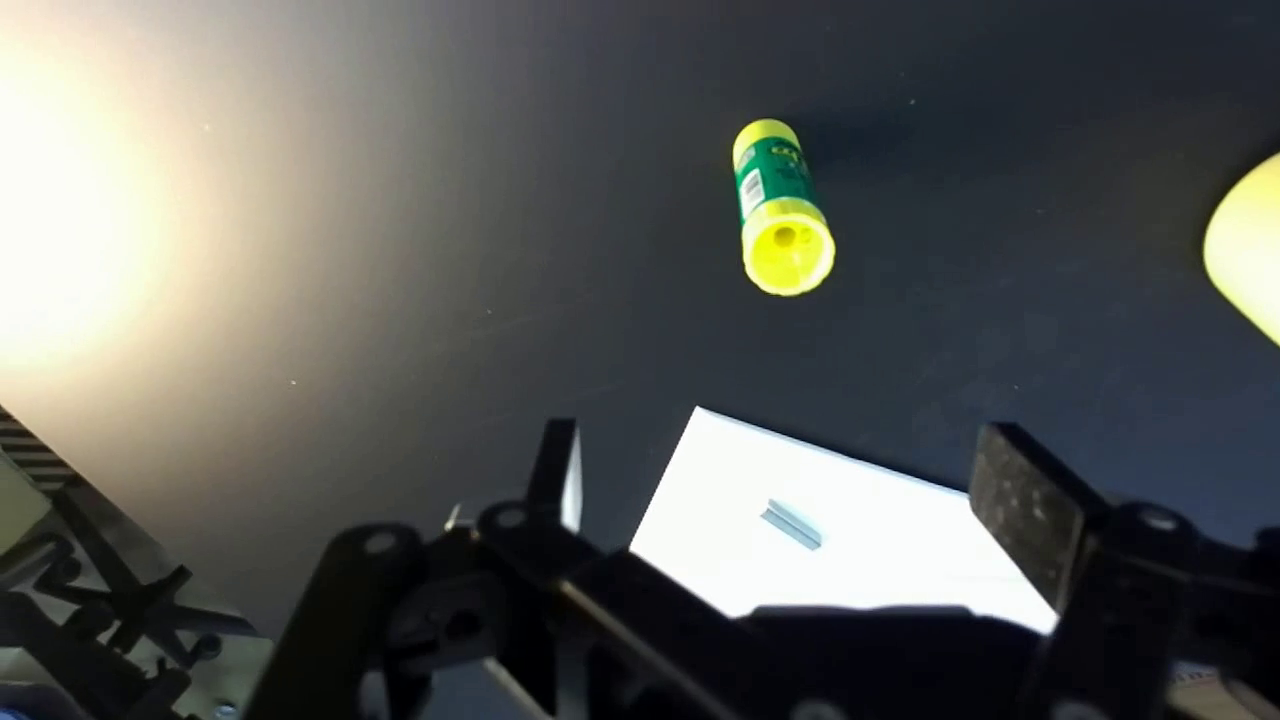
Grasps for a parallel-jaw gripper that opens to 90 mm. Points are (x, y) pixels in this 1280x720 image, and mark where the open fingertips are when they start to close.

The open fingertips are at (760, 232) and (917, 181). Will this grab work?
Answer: No

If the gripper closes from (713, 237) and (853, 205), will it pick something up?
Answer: Yes

